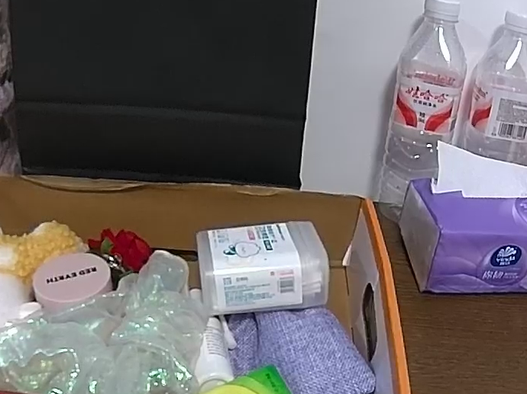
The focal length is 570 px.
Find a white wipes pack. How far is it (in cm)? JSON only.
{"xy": [263, 265], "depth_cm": 36.1}
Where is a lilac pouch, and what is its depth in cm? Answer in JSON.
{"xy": [304, 350], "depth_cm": 35.4}
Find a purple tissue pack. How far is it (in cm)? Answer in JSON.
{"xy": [490, 245], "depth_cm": 43.6}
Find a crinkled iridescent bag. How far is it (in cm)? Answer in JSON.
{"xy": [97, 344], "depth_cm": 32.3}
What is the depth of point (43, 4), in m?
0.39
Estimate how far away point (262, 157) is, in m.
0.45
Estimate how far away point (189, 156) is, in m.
0.46
